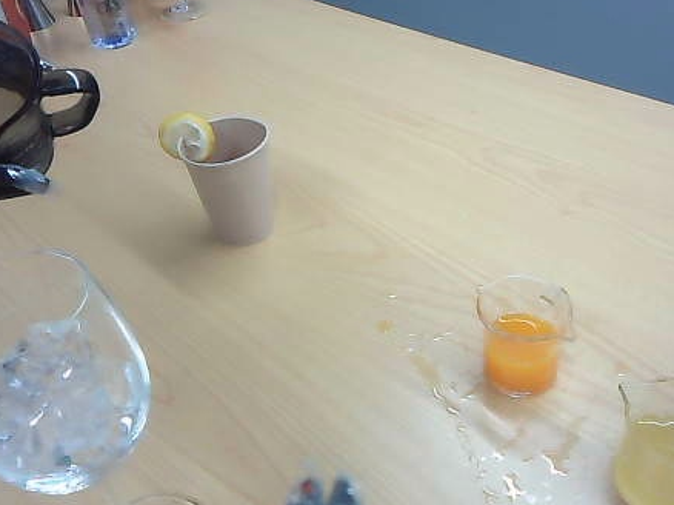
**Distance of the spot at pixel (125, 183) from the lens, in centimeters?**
Close to 71.7 centimeters.

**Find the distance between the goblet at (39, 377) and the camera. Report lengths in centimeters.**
Roughly 30.7 centimeters from the viewpoint.

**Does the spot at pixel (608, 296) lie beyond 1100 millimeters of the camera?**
No.

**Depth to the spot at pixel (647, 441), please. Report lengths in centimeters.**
40.9 centimeters.

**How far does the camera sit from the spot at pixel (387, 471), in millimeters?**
About 436 millimeters from the camera.

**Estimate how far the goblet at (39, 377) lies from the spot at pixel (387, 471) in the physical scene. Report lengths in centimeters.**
approx 21.8 centimeters

